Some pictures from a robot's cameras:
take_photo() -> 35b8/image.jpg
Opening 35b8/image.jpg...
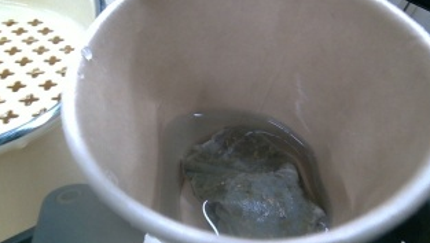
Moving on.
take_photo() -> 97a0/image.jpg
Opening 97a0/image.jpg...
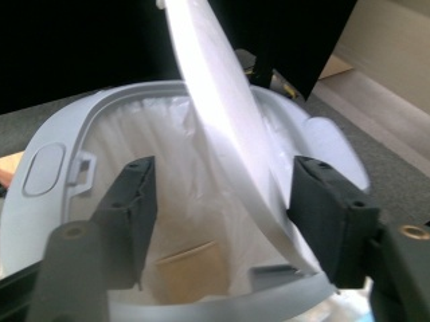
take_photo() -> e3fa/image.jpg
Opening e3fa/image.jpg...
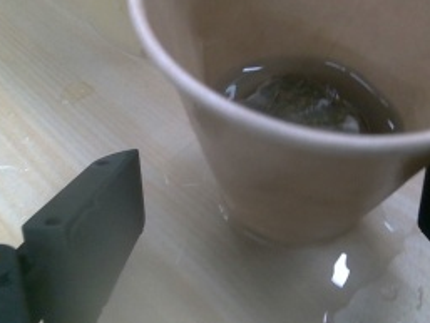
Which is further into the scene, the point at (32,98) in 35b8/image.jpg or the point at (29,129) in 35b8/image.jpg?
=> point at (32,98) in 35b8/image.jpg
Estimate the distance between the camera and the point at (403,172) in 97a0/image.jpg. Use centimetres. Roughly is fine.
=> 149
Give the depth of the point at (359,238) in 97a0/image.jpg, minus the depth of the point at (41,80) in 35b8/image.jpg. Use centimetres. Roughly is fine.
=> -6
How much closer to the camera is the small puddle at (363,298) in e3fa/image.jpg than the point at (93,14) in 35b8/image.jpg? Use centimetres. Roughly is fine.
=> 3
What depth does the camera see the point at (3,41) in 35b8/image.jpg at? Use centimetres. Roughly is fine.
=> 15
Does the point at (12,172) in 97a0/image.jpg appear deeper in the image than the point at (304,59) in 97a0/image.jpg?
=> No
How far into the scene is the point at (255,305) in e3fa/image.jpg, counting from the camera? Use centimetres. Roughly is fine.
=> 11
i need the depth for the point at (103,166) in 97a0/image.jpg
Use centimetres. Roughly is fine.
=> 24
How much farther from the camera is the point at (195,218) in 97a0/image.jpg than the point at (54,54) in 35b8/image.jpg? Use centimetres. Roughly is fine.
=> 15
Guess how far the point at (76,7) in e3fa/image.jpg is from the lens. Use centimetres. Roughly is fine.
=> 20
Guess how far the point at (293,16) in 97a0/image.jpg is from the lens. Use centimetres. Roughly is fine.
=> 110
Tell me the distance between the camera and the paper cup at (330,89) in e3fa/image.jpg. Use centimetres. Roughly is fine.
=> 12
